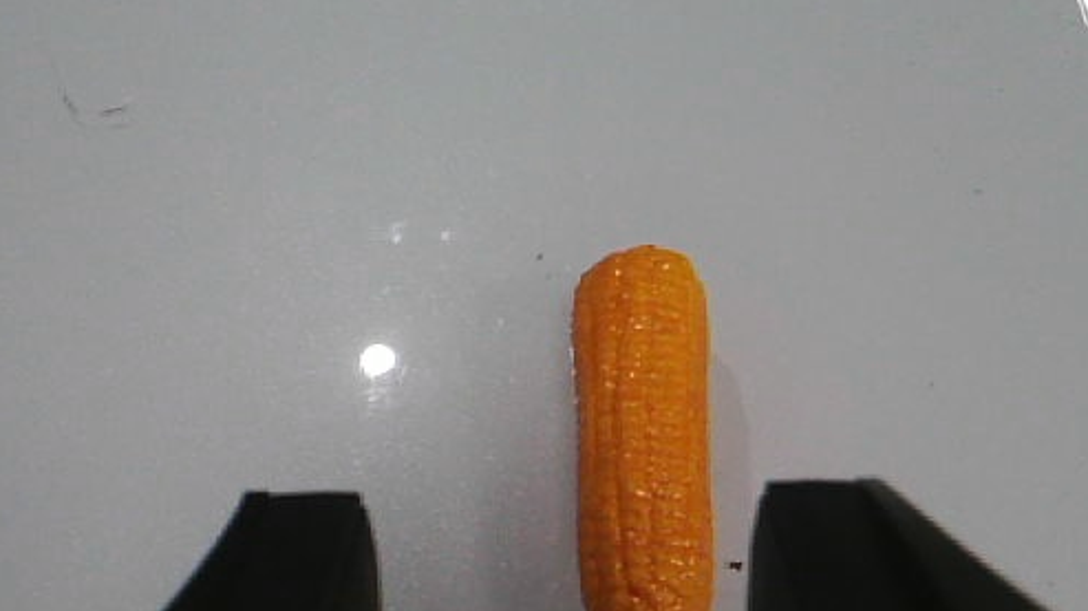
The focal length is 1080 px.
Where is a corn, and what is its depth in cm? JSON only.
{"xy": [641, 303], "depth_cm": 33.3}
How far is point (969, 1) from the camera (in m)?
0.454
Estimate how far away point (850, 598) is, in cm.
9.5
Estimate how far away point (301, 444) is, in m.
0.367
